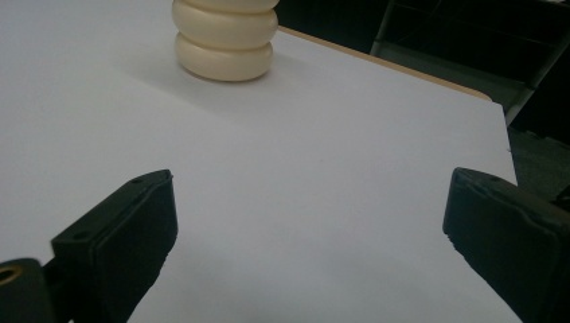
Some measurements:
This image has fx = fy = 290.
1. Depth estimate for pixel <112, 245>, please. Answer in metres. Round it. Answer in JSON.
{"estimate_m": 0.06}
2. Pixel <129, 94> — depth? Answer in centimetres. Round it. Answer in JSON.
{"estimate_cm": 25}
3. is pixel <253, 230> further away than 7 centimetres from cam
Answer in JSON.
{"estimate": true}
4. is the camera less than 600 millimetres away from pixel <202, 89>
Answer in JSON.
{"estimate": true}
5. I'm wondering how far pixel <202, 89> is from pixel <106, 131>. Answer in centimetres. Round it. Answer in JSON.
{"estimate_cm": 10}
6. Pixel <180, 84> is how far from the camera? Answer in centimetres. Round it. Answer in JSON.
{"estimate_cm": 28}
